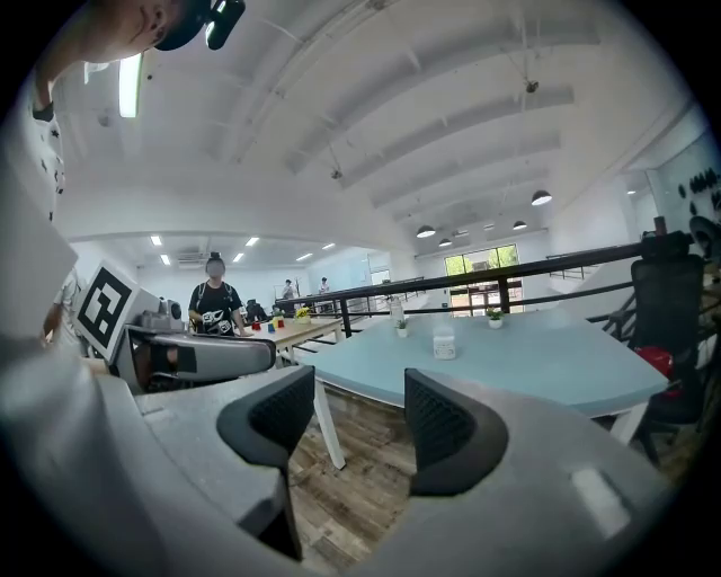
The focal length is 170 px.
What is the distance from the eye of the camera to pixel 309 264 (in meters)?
7.13

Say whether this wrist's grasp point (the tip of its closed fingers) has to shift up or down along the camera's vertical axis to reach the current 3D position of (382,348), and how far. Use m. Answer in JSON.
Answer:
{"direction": "down", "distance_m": 0.232}

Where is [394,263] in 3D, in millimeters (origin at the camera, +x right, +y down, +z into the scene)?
(1356, -835, 6041)

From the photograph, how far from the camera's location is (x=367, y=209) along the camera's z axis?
4.99 m

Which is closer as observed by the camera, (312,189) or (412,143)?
(412,143)

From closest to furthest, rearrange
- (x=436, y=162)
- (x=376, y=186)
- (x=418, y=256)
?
(x=436, y=162), (x=376, y=186), (x=418, y=256)

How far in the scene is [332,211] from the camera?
3914mm

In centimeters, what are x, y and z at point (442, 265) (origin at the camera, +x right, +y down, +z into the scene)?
(371.2, -91.3, 698.8)

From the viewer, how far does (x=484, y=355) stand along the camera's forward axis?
0.47 metres

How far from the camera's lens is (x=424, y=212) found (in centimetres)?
565.5

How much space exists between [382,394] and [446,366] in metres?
0.22

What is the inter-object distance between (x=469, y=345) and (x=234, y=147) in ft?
11.73

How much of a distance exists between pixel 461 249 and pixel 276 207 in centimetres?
654.2

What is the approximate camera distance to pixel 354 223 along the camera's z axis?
14.615 ft

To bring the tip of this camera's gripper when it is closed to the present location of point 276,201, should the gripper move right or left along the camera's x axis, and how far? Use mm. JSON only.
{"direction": "left", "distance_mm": 1509}

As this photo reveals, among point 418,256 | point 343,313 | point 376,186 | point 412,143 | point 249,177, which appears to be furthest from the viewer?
point 418,256

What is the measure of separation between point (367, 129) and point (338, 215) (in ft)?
6.73

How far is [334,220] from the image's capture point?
154.22 inches

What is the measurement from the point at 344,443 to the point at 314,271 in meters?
6.31

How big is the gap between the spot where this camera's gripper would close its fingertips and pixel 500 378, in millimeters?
487

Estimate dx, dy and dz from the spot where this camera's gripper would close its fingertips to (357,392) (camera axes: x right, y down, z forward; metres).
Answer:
(0.009, 0.300, 0.406)

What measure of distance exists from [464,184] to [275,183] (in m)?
5.06

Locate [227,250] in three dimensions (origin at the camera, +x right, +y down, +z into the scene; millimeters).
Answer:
(-5038, -1377, 5619)

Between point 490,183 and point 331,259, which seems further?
point 331,259

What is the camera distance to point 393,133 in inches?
103.28

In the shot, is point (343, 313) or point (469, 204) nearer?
point (343, 313)

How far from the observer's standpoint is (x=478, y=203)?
4.94 metres
